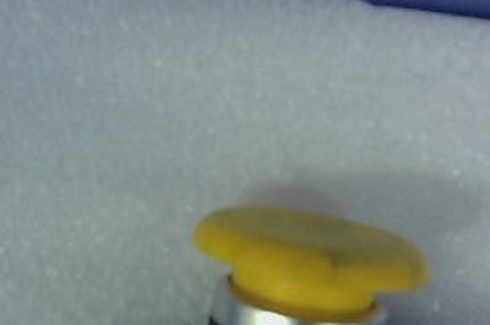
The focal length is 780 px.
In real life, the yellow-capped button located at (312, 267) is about 3.7 cm long.
